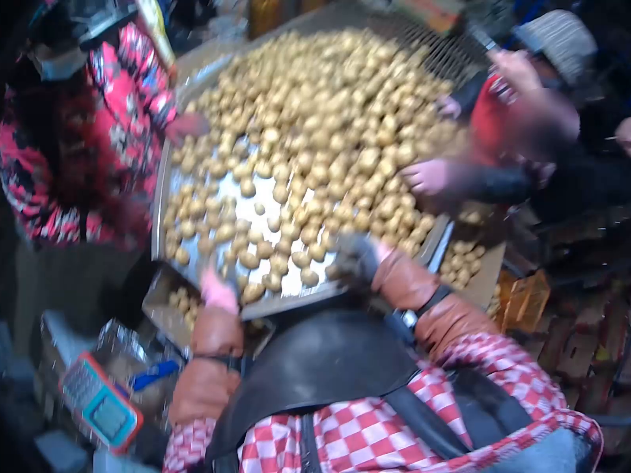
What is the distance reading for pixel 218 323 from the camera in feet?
1.390

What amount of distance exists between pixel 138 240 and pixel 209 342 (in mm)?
538

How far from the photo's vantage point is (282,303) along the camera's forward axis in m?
0.576

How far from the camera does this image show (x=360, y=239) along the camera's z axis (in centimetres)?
47.4

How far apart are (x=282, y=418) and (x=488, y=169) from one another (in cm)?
67.2

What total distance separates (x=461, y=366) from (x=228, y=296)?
0.434 metres

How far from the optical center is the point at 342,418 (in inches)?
6.03

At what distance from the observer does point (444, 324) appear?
0.344 m

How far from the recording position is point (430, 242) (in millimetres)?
639

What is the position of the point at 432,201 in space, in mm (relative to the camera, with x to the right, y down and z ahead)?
(337, -102, 637)

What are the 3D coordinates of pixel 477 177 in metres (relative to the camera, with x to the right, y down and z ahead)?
(0.420, -0.156, 0.516)

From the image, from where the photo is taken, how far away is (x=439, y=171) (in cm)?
56.0

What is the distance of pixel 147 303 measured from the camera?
66.6 centimetres

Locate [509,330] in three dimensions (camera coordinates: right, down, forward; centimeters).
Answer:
(82.9, 41.2, 73.4)

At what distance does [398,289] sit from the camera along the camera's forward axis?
404 millimetres

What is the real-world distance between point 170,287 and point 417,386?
0.891 metres

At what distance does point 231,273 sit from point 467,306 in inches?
19.03
